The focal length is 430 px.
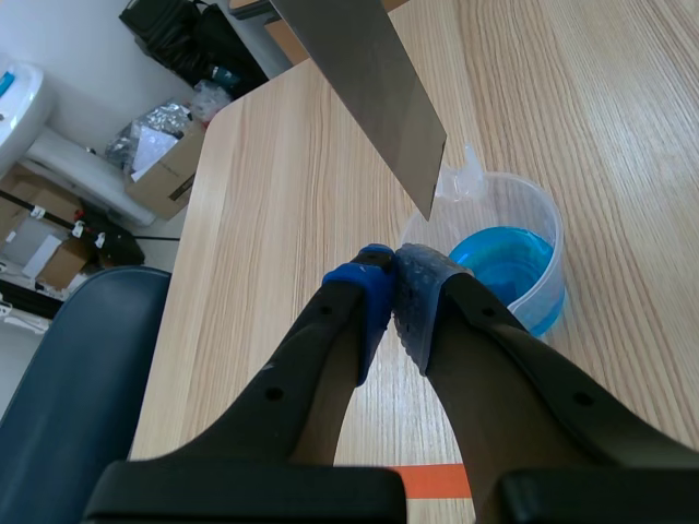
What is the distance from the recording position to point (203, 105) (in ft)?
6.704

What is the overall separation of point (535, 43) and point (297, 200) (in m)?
0.279

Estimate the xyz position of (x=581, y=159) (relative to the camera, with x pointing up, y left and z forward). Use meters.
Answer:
(0.083, -0.172, 0.321)

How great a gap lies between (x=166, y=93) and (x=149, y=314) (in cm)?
209.8

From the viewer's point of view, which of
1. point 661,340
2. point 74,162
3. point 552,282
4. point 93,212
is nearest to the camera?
point 552,282

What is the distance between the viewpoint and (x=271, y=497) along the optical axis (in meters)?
0.043

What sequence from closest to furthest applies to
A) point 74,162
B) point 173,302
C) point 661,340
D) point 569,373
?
point 569,373 → point 661,340 → point 173,302 → point 74,162

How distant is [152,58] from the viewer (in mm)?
2122

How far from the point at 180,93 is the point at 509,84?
228.7 cm

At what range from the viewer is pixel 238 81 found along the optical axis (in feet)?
7.057

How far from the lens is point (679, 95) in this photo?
302 mm

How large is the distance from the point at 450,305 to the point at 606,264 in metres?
0.231

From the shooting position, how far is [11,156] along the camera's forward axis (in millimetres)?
1723

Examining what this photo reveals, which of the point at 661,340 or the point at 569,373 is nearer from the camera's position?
the point at 569,373

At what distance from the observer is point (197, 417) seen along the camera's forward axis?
41.4 centimetres

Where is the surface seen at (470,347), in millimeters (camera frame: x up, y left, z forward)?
(-17, -25, 91)

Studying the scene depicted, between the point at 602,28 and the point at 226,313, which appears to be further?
the point at 226,313

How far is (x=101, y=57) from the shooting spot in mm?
1985

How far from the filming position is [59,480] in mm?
450

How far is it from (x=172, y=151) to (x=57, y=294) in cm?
77.7

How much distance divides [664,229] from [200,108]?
6.965ft

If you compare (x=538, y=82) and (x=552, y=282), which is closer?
(x=552, y=282)

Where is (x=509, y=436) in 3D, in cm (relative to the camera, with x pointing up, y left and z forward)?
(-2.9, -2.8, 7.6)
